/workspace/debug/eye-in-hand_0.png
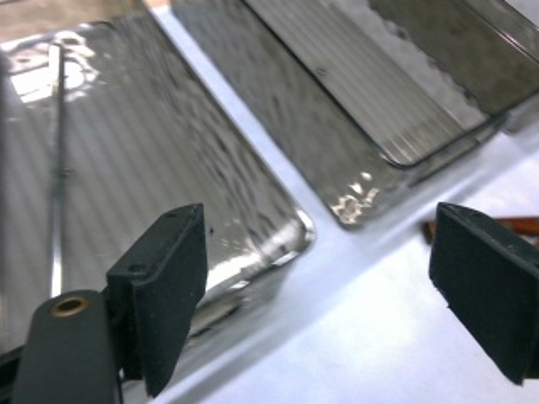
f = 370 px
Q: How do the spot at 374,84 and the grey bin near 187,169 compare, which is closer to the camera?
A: the grey bin near 187,169
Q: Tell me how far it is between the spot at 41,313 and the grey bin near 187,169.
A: 18.4cm
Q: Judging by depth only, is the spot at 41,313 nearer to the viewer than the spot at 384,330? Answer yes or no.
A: yes
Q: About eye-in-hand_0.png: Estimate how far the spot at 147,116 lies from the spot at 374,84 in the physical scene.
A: 18.5cm
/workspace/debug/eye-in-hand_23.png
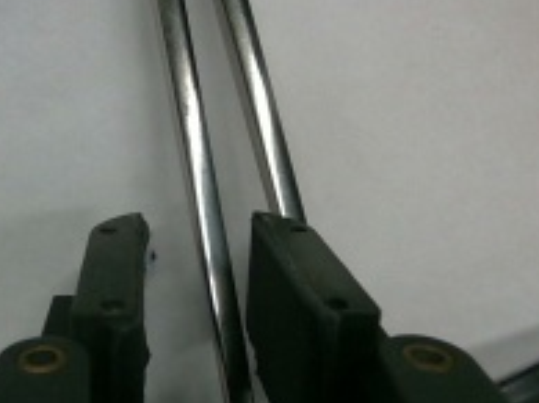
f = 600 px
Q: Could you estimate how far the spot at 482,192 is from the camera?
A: 14.0cm
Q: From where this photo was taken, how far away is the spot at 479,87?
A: 14.6cm
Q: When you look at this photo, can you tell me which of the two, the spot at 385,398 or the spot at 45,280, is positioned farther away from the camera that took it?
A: the spot at 45,280
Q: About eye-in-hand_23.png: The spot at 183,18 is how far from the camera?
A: 12.3cm
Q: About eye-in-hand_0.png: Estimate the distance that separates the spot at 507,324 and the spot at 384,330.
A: 14.7cm
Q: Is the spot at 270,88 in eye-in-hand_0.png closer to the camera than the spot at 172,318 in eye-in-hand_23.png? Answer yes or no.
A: no
